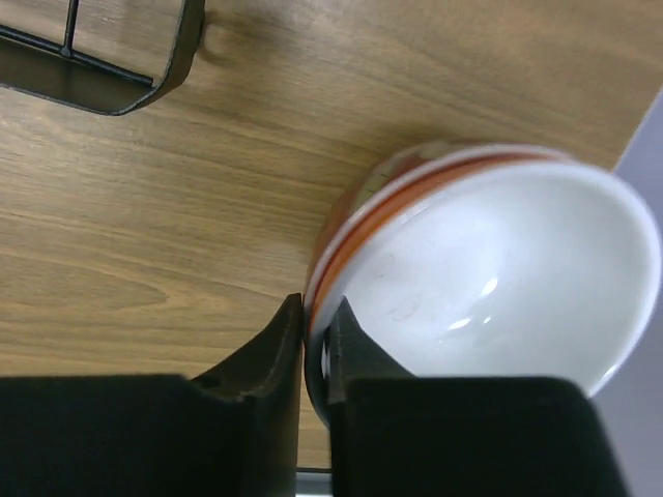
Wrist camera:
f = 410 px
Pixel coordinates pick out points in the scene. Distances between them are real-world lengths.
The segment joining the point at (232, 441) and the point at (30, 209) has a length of 16.4 cm.
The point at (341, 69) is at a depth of 15.9 cm.
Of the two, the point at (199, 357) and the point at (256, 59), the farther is the point at (199, 357).
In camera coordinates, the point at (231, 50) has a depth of 15.0 cm.
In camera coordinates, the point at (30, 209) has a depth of 16.4 cm.
